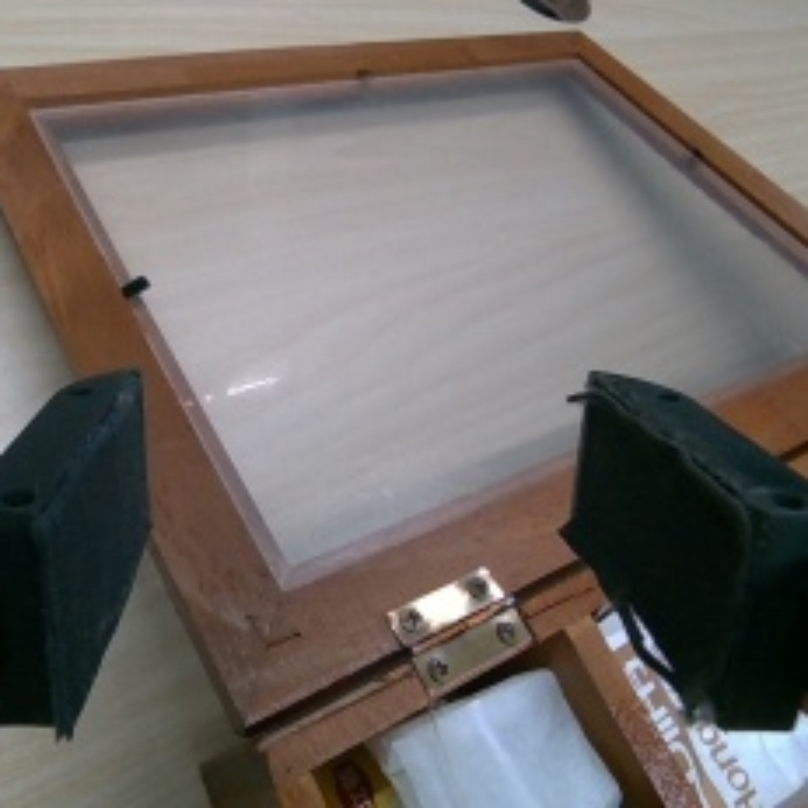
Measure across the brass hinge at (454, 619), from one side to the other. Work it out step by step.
Actual span ≈ 1.6 cm
Edge pixels: (438, 589), (482, 668)
Span in pixels = √((482 - 438)² + (668 - 589)²) = 90 px
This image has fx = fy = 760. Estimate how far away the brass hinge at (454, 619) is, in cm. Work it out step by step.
Distance = focal length × actual span / span in pixels = 760 × 1.6 / 90 = 13.5 cm
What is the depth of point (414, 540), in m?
0.15
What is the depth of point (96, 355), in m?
0.16
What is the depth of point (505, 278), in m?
0.26
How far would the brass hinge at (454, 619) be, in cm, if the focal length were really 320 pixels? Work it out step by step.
Distance = focal length × actual span / span in pixels = 320 × 1.6 / 90 = 5.7 cm
